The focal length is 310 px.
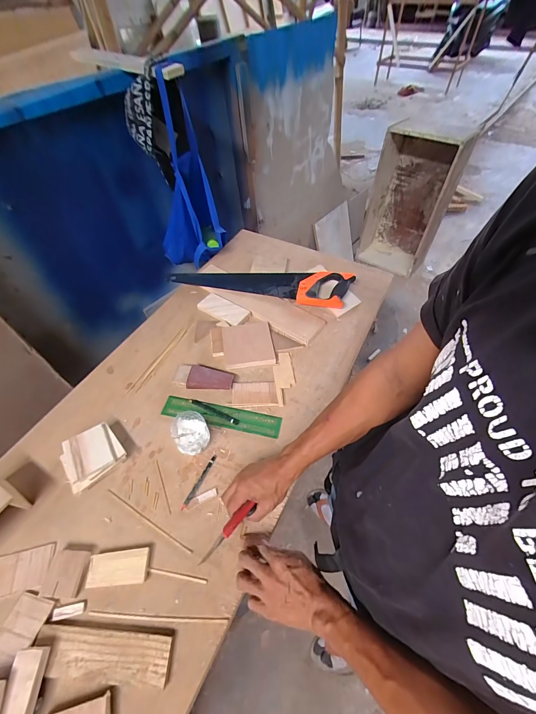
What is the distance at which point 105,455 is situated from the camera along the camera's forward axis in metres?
0.569

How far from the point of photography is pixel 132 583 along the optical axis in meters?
0.477

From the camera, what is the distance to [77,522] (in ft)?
1.752

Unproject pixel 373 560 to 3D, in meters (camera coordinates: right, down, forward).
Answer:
(0.113, 0.219, 0.333)

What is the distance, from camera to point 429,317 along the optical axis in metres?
0.334

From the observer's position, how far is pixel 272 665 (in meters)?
1.021

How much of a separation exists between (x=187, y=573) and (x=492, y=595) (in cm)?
44.5

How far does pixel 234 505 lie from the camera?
501mm

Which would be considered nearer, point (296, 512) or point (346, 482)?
point (346, 482)

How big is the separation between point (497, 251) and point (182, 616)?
0.596 m

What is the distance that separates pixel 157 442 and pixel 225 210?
36.63 inches

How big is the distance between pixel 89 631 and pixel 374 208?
7.625 ft

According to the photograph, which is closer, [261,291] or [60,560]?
[60,560]

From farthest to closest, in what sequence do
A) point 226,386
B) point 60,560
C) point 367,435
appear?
point 226,386
point 60,560
point 367,435

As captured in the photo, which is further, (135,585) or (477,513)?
(135,585)

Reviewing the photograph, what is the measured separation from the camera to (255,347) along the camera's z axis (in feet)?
2.428

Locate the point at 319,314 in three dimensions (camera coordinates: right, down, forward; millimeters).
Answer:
(134, -113, 809)

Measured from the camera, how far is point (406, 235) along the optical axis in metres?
2.083

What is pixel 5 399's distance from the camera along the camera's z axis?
2.551 feet

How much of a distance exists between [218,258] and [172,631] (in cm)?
86.6

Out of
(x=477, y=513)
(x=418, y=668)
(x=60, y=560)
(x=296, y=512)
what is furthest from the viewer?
(x=296, y=512)

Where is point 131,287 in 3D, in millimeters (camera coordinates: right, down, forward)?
(-462, -236, 1044)

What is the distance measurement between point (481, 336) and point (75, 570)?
0.634 meters
